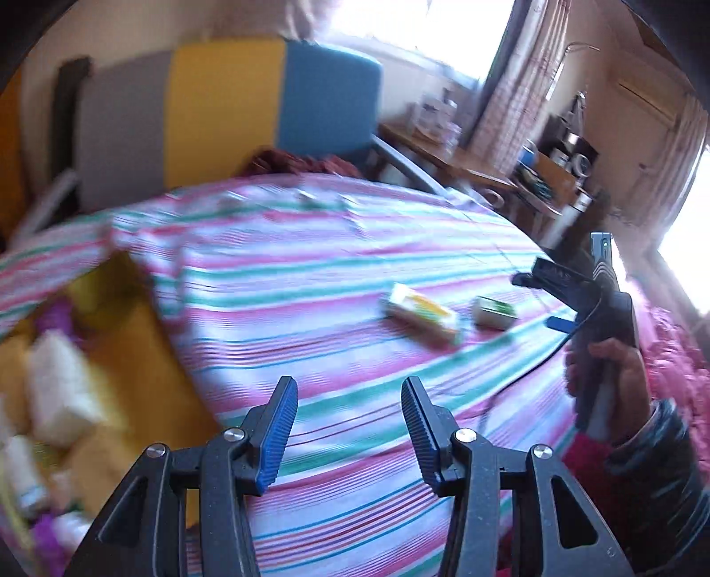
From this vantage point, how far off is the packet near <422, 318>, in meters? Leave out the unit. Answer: 0.313
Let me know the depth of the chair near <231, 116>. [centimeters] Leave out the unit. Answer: 64.4
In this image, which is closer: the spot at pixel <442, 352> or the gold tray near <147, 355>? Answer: gold tray near <147, 355>
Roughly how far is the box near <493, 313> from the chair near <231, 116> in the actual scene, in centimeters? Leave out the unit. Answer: 89.7
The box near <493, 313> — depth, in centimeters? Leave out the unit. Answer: 33.8
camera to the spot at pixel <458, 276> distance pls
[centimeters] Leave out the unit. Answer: 42.2
